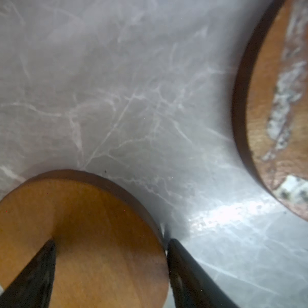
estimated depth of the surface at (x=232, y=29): 3.0 inches
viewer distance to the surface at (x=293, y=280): 4.5 inches
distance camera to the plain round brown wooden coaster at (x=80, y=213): 3.2 inches
